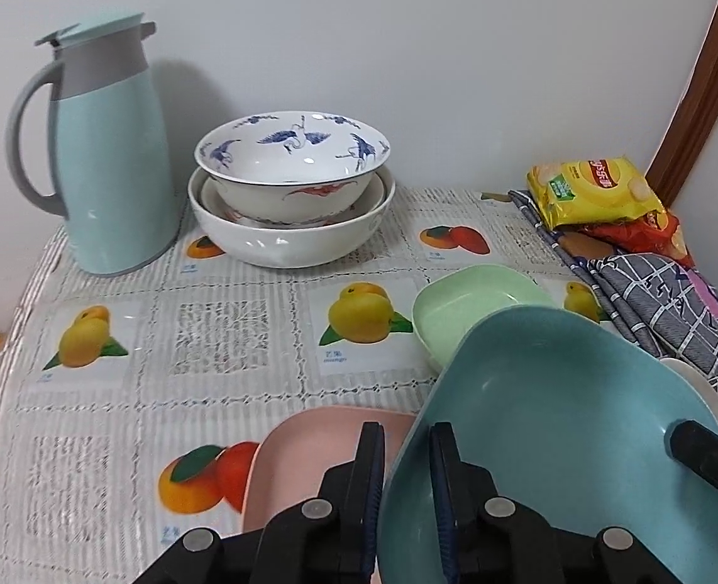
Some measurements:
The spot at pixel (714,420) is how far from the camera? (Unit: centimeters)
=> Maybe 10.9 centimeters.
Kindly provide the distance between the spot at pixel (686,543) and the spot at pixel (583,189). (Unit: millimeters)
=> I'd say 447 millimeters.
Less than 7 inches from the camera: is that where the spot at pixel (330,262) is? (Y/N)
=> N
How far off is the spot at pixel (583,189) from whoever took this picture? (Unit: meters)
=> About 0.431 meters from the camera.
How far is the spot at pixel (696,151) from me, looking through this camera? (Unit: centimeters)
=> Close to 48.2 centimeters.
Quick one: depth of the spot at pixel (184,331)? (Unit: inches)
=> The camera is 11.4 inches from the spot at pixel (184,331).
